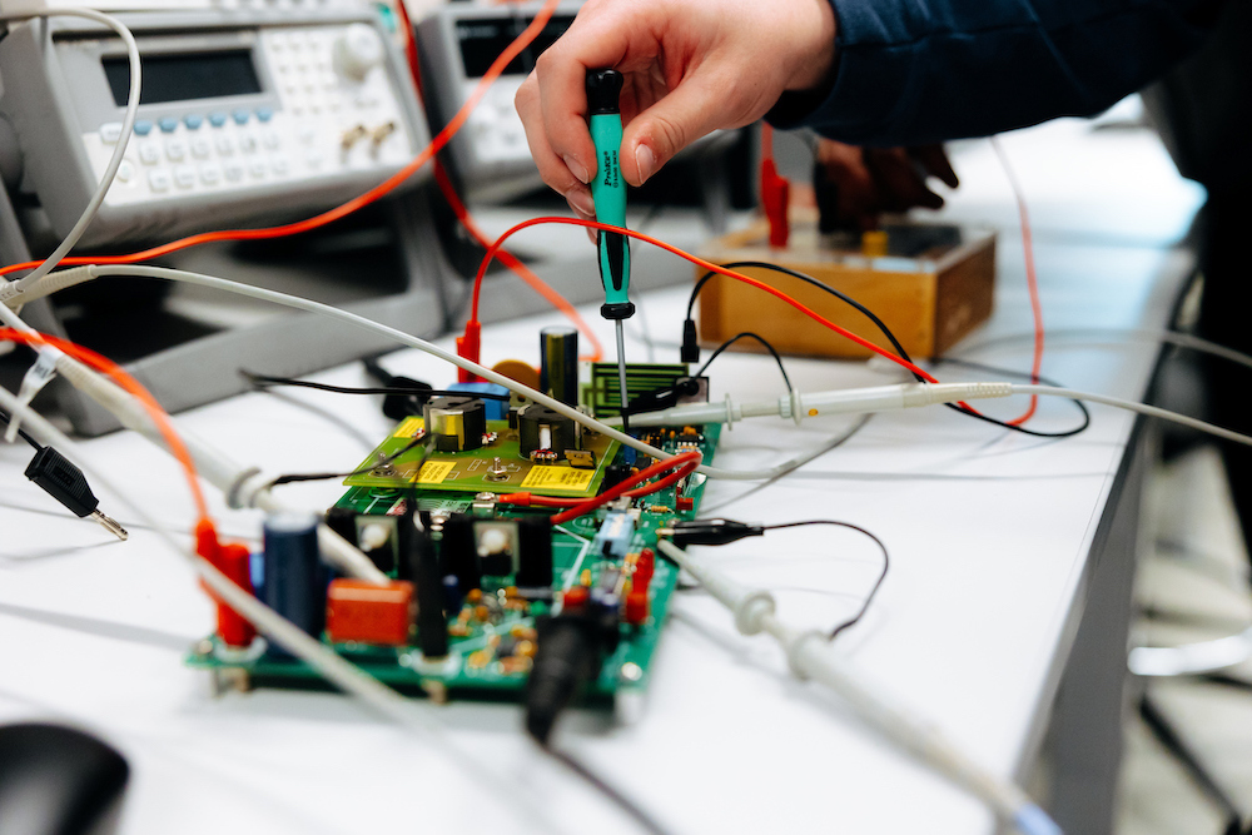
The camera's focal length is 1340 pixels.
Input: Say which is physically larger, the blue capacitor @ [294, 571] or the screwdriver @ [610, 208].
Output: the screwdriver
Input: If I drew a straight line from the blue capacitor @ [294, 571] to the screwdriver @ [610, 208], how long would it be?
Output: 22.1 centimeters
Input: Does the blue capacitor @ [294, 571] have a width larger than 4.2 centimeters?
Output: no
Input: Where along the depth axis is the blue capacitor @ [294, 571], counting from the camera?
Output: 42.9 centimeters
